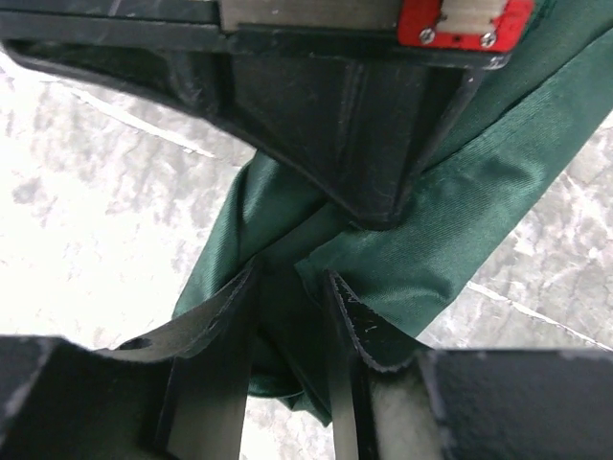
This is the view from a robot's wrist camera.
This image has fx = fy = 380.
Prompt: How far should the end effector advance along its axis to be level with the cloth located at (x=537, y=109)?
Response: ~3.8 cm

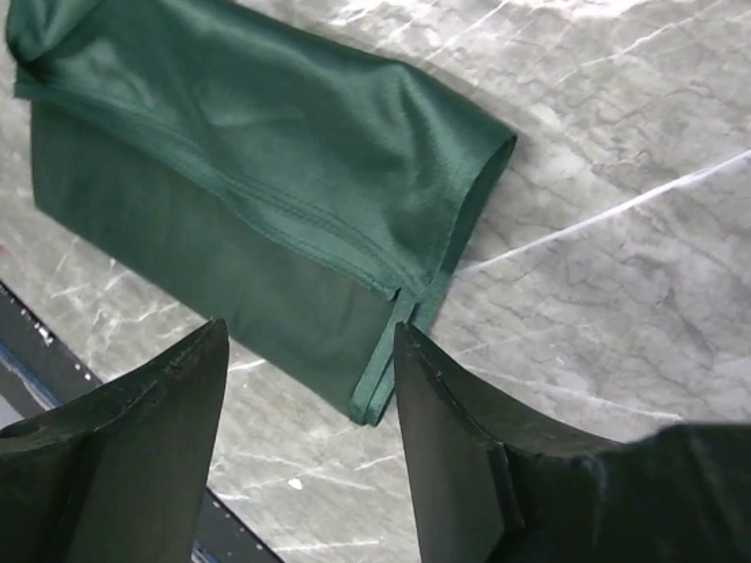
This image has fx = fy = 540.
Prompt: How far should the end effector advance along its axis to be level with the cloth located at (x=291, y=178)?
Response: ~9.6 cm

